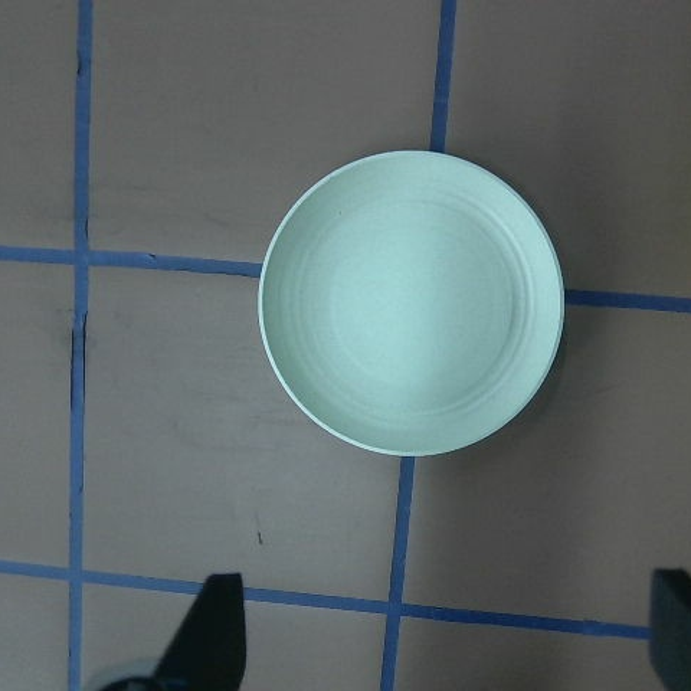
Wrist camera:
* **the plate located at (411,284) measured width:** 200 mm
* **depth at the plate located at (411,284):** 457 mm
